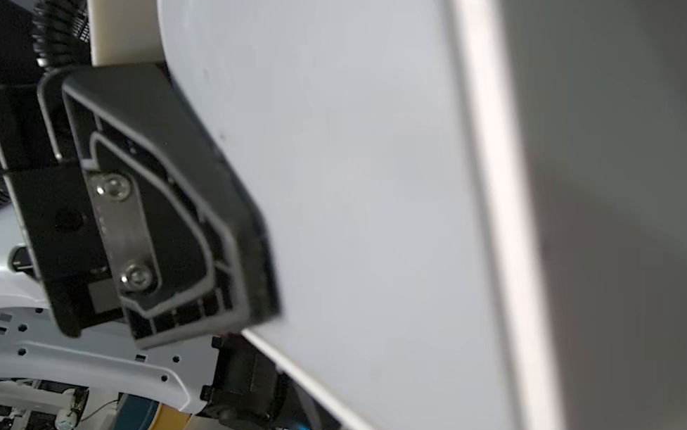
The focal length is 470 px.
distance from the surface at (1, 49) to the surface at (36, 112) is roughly 3 in
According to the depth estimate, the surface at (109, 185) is 5 in from the camera.
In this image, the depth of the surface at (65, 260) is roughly 5 in.
